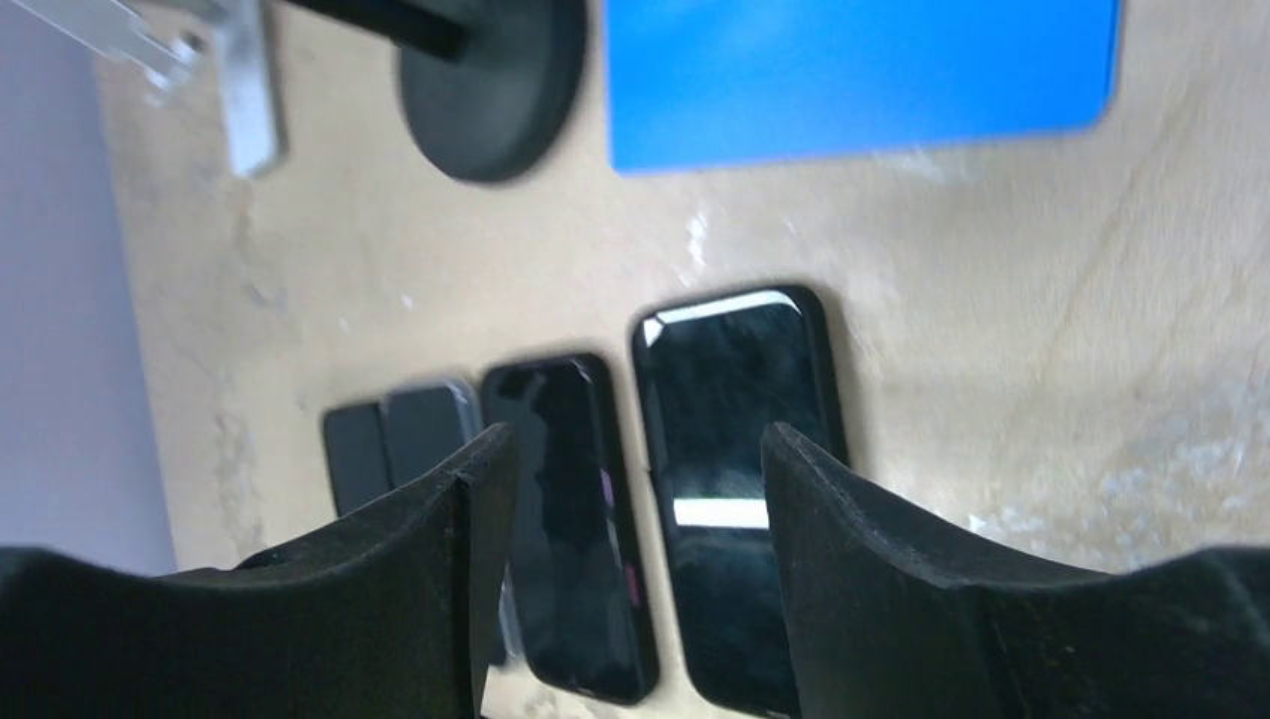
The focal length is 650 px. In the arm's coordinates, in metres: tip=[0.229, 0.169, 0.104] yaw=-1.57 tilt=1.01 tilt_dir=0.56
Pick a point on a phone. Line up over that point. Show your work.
Phone: at (734, 363)
Spot straight below the gripper: (795, 400)
Gap right in the image ≈ -0.022 m
Gap up in the image ≈ 0.010 m
Image right, in the arm's axes = (cos(yaw), sin(yaw)) = (cos(-1.57), sin(-1.57)) = (0.001, -1.000)
Image up, in the arm's axes = (-sin(yaw), cos(yaw)) = (1.000, 0.001)
Move = gap right × image right + gap up × image up = -0.022 × (0.001, -1.000) + 0.010 × (1.000, 0.001) = (0.010, 0.022) m
Target = tip + move = (0.229, 0.169) + (0.010, 0.022) = (0.239, 0.191) m
Length of the move = √(0.010² + 0.022²) = 0.024 m
Lined up before moving (within 0.02 m)? 0.024 ≥ 0.02, so no
